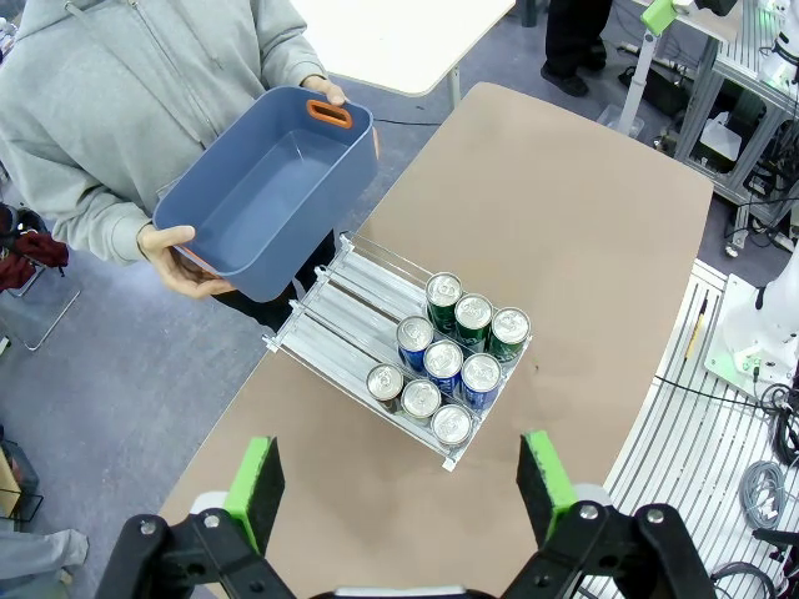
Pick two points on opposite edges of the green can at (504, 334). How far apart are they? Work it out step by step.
Real size ≈ 4.9 cm
Opposite edges: (491, 333), (527, 337)
Size in the image = √((527 - 491)² + (337 - 333)²) = 36 px
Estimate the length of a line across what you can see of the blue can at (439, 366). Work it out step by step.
Real size ≈ 4.7 cm
Opposite edges: (424, 364), (459, 369)
Size in the image = √((459 - 424)² + (369 - 364)²) = 35 px
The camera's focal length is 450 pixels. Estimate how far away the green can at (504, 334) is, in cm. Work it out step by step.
Depth = focal length · real size / size in the image = 450 · 4.9 / 36 = 61.2 cm
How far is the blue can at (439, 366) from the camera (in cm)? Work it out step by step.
Depth = focal length · real size / size in the image = 450 · 4.7 / 35 = 60.4 cm
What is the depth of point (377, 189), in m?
2.043
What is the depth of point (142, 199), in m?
0.596
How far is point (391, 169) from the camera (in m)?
2.085
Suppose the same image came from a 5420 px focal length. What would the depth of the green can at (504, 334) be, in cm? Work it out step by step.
Depth = focal length · real size / size in the image = 5420 · 4.9 / 36 = 737.7 cm
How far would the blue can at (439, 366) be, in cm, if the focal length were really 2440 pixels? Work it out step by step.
Depth = focal length · real size / size in the image = 2440 · 4.7 / 35 = 327.7 cm
